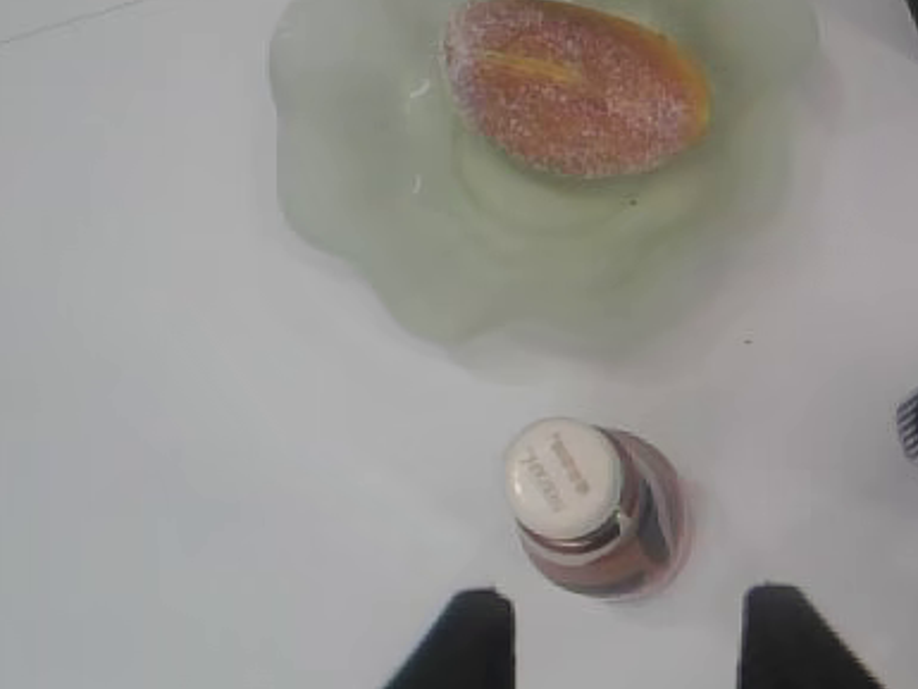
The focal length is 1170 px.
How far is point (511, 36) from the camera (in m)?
0.459
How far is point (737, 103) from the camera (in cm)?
48.0
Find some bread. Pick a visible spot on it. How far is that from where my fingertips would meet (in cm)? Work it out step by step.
Where the fingertips would meet: at (624, 673), depth ≈ 12.0 cm
Bread: at (587, 94), depth ≈ 45.0 cm
Ahead = object depth - fingertip depth = 45.0 - 12.0 = 33.0 cm
Right of the fingertips ≈ -0.8 cm
Down from the fingertips ≈ -13.5 cm
Straight-line distance = √(ahead² + right² + down²) = √(33.0² + (-0.8)² + (-13.5)²) = 35.7 cm
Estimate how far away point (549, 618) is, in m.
0.465
